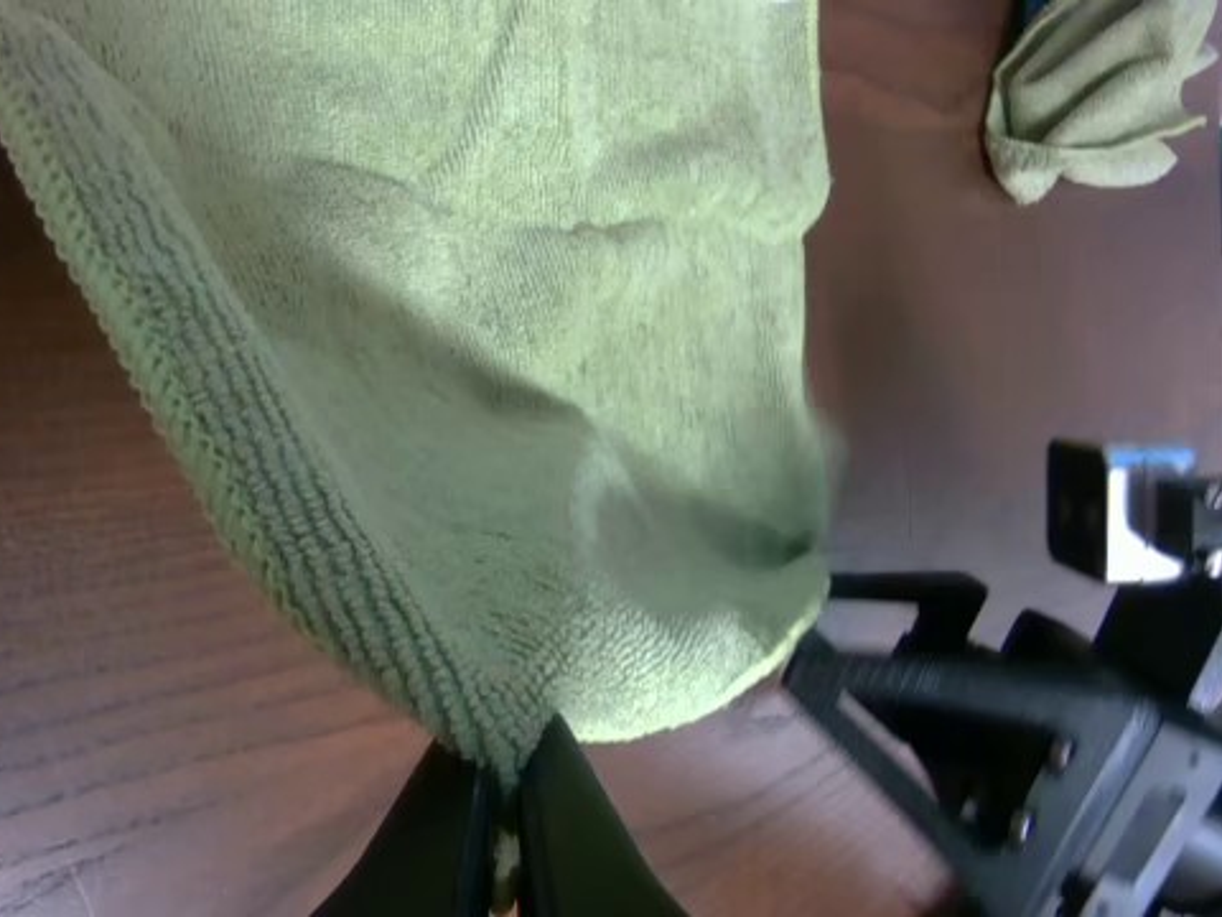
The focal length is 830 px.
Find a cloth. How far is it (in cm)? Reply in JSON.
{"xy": [1098, 64], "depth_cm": 42.5}
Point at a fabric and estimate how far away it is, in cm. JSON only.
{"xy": [426, 217], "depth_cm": 21.3}
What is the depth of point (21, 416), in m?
0.164
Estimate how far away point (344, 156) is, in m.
0.201
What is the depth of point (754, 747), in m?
0.321
